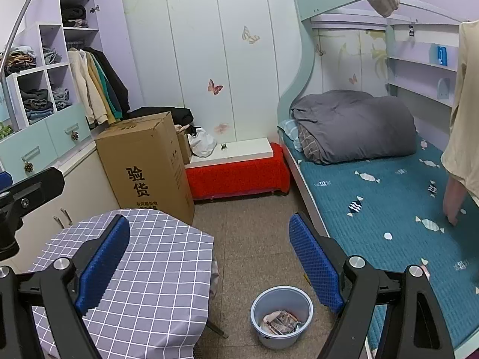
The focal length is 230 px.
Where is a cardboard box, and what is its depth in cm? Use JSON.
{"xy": [184, 143], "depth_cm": 173.9}
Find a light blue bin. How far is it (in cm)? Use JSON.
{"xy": [290, 299], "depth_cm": 80.5}
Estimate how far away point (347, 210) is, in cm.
91.4
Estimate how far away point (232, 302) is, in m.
1.035
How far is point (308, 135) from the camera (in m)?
1.341
